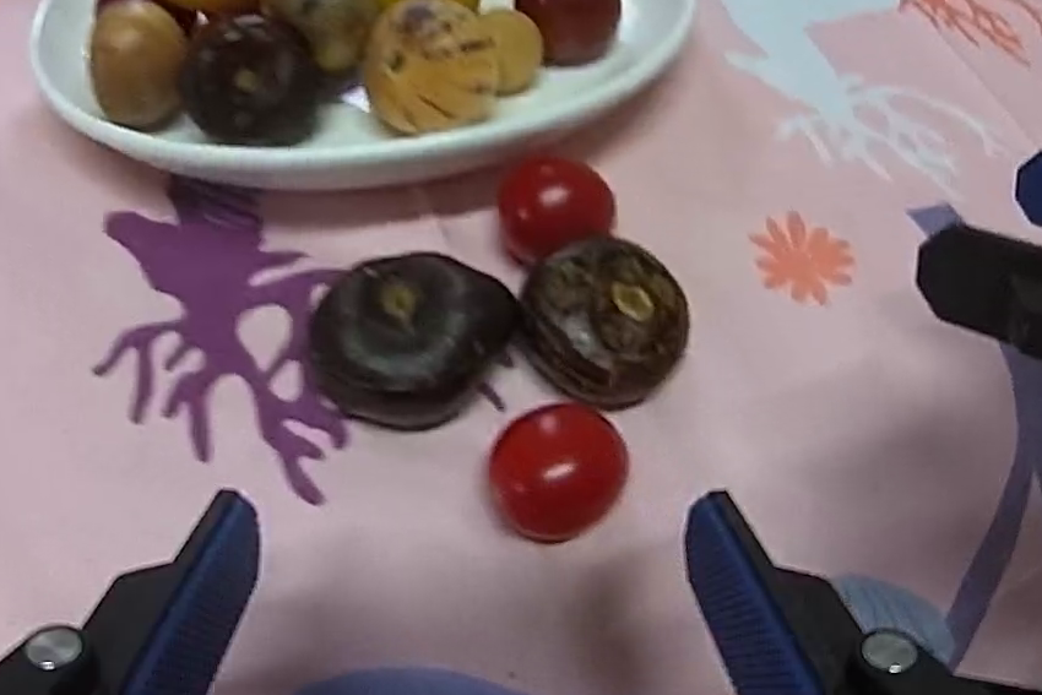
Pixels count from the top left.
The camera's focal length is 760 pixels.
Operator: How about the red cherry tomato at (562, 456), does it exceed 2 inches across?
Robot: No
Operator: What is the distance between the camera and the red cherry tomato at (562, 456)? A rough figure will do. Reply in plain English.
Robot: In camera coordinates, the red cherry tomato at (562, 456) has a depth of 6 inches.
